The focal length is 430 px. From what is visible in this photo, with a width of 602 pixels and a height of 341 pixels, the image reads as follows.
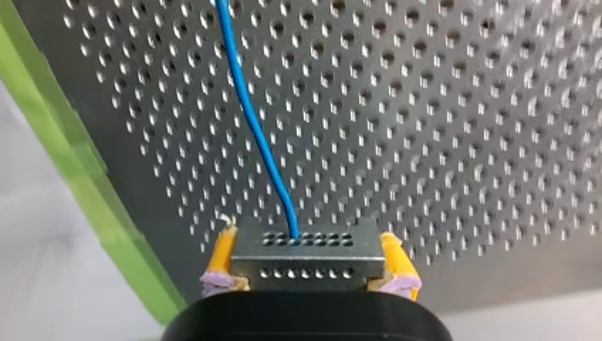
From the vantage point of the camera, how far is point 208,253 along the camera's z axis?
373 mm

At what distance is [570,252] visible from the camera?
12.87 inches

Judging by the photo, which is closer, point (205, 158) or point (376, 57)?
point (376, 57)

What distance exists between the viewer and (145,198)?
0.35 metres

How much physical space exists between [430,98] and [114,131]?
229mm

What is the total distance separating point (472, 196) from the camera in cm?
31.3

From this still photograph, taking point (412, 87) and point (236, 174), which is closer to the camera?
point (412, 87)

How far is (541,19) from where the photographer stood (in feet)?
0.82

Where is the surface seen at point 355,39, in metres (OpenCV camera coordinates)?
(0.033, -0.089, 0.268)

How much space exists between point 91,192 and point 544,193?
349 millimetres

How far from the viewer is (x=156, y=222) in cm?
36.2

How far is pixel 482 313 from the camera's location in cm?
36.9

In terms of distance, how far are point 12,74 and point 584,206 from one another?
0.42 m

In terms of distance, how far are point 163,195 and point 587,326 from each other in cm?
37.2

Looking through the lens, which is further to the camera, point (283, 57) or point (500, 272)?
point (500, 272)

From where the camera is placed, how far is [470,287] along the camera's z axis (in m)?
0.36

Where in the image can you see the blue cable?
[256, 134]

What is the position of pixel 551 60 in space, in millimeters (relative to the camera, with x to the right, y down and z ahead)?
(151, -74, 260)

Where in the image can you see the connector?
[305, 246]
